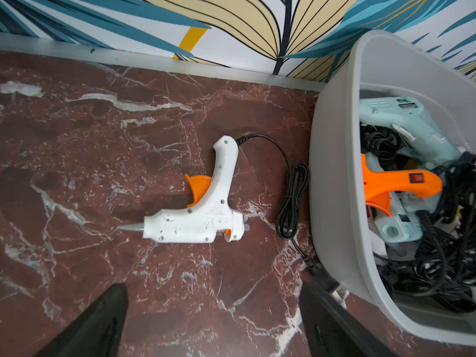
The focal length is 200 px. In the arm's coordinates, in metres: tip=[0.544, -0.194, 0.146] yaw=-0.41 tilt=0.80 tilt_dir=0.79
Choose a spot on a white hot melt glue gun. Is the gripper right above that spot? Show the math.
White hot melt glue gun: pixel (193, 225)
Where the gripper would land: (172, 261)
Error right in the image ≈ 0.015 m
Error up in the image ≈ 0.033 m
Image right, in the arm's axes = (cos(yaw), sin(yaw)) = (cos(-0.41), sin(-0.41)) = (0.917, -0.399)
Image up, in the arm's axes = (-sin(yaw), cos(yaw)) = (0.399, 0.917)
Move = error right × image right + error up × image up = 0.015 × (0.917, -0.399) + 0.033 × (0.399, 0.917) = (0.027, 0.024) m
New position = tip + move = (0.544, -0.194) + (0.027, 0.024) = (0.571, -0.170) m
Distance to move = √(0.027² + 0.024²) = 0.036 m
Lined up (within 0.02 m)? 0.036 ≥ 0.02, so no
